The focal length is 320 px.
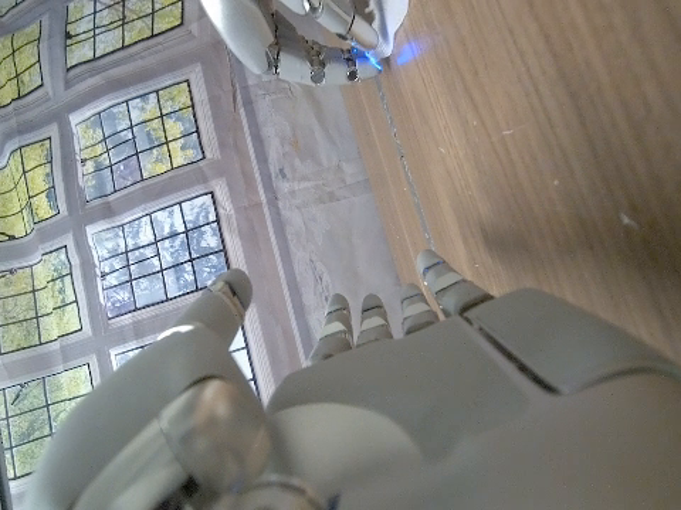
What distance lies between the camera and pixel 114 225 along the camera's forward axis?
0.61 meters

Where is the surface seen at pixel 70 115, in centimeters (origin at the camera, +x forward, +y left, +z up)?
(65.4, 58.5, 27.7)

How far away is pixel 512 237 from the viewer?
7.21 inches

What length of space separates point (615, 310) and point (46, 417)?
90.6 cm

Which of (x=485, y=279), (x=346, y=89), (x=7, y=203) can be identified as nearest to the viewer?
(x=485, y=279)

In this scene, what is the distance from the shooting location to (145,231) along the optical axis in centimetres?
60.4

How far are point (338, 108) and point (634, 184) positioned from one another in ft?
1.94

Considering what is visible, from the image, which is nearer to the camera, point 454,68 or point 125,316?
point 454,68

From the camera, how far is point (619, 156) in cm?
10.8

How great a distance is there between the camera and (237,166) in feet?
2.00

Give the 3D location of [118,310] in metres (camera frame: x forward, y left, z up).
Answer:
(0.593, 0.438, -0.102)

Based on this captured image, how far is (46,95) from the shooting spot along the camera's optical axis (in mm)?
670

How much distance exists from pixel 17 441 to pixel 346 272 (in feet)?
2.41

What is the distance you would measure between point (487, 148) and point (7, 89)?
40.59 inches

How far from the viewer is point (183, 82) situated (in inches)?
25.05

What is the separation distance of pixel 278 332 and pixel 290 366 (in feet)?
0.20

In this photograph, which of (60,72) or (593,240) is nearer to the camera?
(593,240)

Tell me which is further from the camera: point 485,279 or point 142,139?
point 142,139

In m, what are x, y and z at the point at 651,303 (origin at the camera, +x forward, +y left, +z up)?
(0.112, -0.103, -0.015)

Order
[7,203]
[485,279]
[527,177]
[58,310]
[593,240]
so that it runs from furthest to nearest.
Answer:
[7,203] → [58,310] → [485,279] → [527,177] → [593,240]

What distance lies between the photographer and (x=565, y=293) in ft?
0.50

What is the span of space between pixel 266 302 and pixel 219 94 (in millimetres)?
398

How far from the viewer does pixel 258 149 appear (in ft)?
2.02
